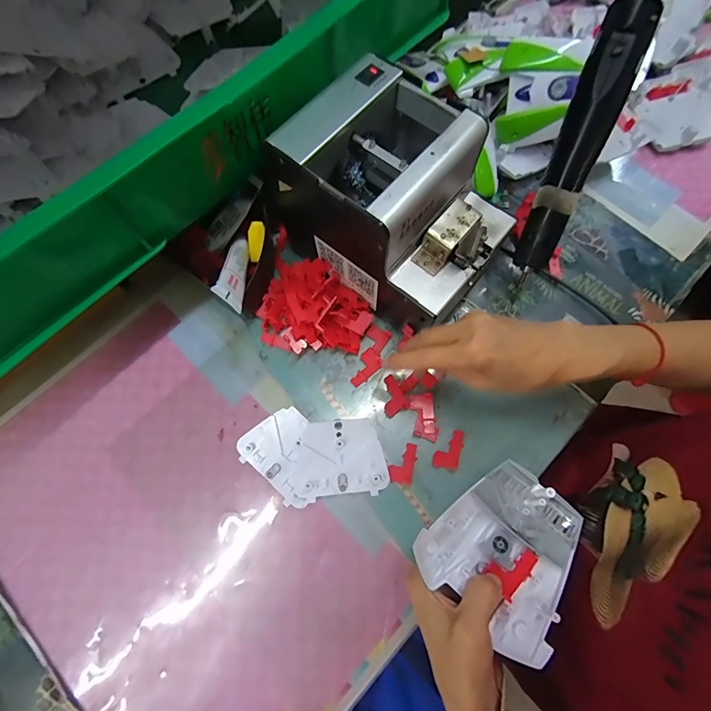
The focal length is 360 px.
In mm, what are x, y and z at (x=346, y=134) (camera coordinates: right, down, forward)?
(-7, -180, 292)

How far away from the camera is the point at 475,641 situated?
0.220 metres

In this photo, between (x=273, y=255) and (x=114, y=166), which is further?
(x=273, y=255)

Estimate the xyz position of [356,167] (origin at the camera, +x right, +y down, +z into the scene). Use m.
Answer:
(0.001, -0.168, 0.319)

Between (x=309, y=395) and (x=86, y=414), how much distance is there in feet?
0.729

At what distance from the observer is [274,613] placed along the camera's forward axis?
0.302 m

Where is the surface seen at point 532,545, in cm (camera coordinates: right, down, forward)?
(12.9, 13.8, 26.0)

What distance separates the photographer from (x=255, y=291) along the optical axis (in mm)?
371

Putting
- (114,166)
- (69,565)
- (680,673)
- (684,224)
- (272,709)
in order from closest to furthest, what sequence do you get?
(680,673), (114,166), (272,709), (69,565), (684,224)

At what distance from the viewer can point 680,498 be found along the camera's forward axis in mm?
229

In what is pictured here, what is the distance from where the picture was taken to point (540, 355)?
0.823ft

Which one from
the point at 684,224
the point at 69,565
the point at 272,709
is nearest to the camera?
the point at 272,709

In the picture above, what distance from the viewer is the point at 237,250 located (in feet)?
1.128

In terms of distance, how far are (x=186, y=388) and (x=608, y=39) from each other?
1.512 ft

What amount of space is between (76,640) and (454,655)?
0.306 meters

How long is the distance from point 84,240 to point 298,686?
0.386 meters

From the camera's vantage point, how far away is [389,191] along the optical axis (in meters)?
0.251

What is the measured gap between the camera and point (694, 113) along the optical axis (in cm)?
42.8

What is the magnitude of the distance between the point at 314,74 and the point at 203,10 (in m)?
0.172

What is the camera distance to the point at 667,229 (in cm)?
39.6

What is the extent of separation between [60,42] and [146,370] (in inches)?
11.47

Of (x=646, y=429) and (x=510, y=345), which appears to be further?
(x=646, y=429)
